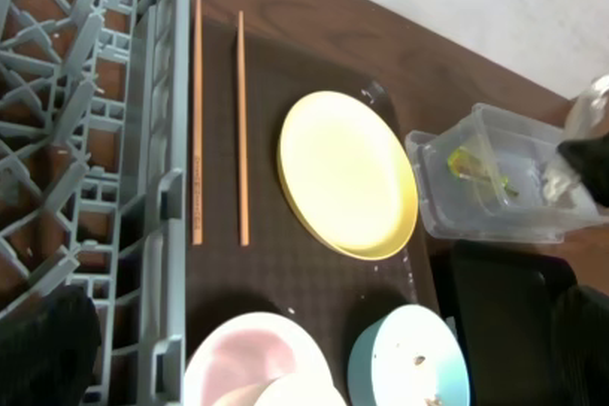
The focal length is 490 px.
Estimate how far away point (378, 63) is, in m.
0.649
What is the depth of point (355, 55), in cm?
62.4
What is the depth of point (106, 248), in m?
0.327
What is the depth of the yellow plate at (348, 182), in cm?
50.4
